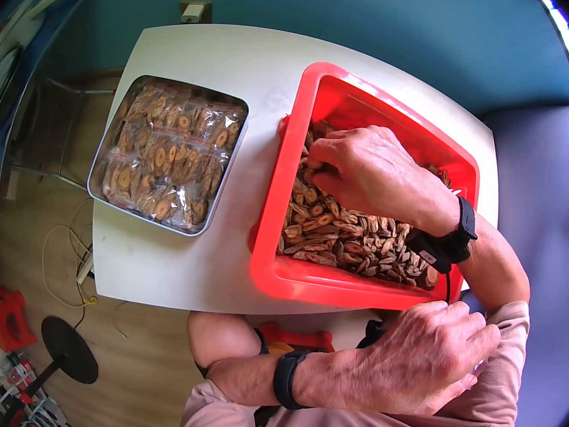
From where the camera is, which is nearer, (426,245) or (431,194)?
(431,194)

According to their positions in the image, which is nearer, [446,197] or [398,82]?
[446,197]

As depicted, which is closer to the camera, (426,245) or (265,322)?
(426,245)

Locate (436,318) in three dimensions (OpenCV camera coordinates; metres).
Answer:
(0.114, 0.076, 0.127)

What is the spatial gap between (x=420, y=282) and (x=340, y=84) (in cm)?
28.6

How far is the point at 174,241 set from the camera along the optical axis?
29.0 centimetres

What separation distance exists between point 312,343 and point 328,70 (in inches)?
30.81

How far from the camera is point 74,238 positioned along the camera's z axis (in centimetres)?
56.6

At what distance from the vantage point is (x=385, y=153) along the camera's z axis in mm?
183

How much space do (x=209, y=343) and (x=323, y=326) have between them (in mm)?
704

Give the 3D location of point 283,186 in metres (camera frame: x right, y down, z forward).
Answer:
(-0.001, -0.022, 0.184)

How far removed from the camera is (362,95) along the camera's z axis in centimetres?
21.2

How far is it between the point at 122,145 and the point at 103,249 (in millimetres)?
159

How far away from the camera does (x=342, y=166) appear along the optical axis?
0.628 feet

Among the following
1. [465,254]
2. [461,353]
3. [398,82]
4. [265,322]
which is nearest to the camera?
[461,353]

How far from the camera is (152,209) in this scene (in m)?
0.27

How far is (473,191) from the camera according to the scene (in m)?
0.25

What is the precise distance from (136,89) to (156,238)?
229 millimetres

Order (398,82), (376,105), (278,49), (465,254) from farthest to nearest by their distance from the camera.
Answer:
1. (398,82)
2. (278,49)
3. (376,105)
4. (465,254)

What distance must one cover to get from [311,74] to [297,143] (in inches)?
3.00

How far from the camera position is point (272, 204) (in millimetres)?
182

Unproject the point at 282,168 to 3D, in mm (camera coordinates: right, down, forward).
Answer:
(-1, -37, 185)

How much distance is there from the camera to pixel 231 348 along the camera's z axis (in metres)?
0.28
